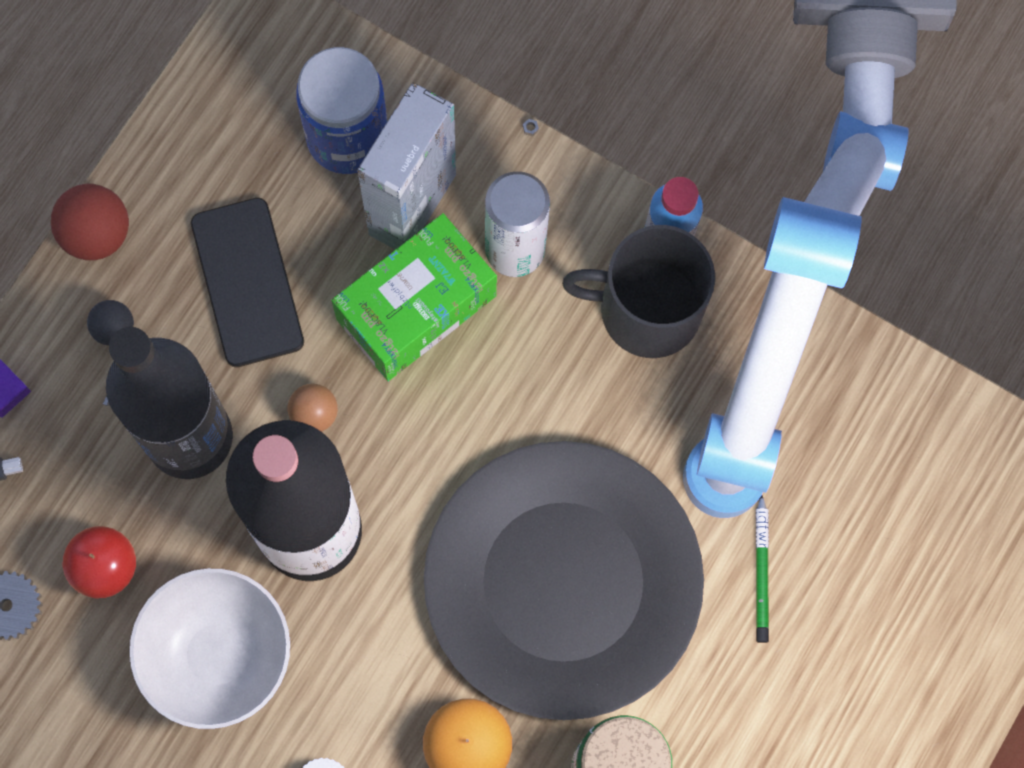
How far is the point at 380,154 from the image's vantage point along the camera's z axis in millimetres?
1609

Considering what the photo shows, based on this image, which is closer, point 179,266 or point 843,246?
point 843,246

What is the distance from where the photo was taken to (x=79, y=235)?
1.705 metres

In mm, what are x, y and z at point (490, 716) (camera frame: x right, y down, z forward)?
(-17, 269, 1616)

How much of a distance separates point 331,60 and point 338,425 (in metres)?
0.312

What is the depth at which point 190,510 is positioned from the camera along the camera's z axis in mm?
1710

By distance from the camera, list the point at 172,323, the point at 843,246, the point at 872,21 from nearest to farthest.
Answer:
the point at 843,246 → the point at 872,21 → the point at 172,323

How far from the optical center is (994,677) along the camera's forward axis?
5.535 ft

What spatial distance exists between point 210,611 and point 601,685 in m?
0.334

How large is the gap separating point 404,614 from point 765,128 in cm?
103.0

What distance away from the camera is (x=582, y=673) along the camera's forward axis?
167.4 cm

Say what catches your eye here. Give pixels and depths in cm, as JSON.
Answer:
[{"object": "phone", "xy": [247, 282], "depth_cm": 175.1}, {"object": "bottle", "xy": [295, 499], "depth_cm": 144.3}]

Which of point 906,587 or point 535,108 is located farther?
point 535,108

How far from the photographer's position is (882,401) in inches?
68.61

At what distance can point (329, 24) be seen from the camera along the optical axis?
1819 mm

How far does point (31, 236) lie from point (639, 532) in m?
1.057

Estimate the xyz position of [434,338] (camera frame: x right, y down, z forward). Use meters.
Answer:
(-0.067, -0.039, 1.727)

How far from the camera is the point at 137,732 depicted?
1.665 m
